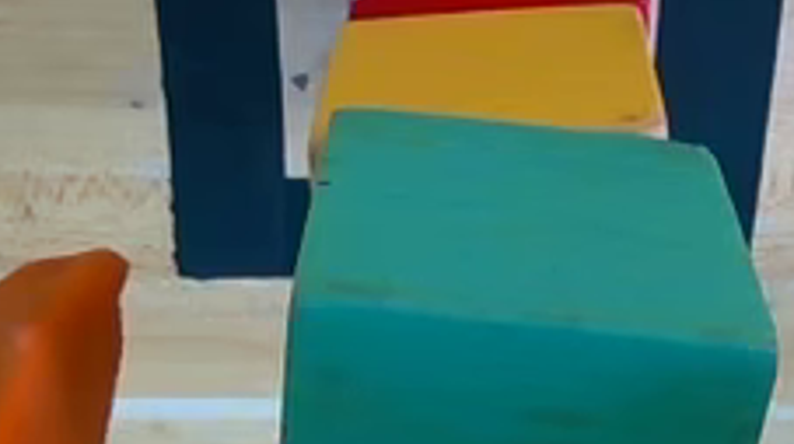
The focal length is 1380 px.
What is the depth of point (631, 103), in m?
0.153
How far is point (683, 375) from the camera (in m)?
0.112
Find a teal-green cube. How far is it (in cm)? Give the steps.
Location: (529, 340)
Opposite edges: (288, 371), (762, 415)
Apparent size = sqrt((762 - 288)**2 + (415 - 371)**2) = 476 px
Actual size ~ 3.9 cm
Distance from the camera = focal length * actual size / apparent size = 1380 * 3.9 / 476 = 11.3 cm
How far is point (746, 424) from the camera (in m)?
0.114
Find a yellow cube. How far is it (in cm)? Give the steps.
Location: (561, 68)
Opposite edges: (323, 95), (653, 62)
Apparent size = sqrt((653 - 323)**2 + (95 - 62)**2) = 332 px
Actual size ~ 3.9 cm
Distance from the camera = focal length * actual size / apparent size = 1380 * 3.9 / 332 = 16.2 cm
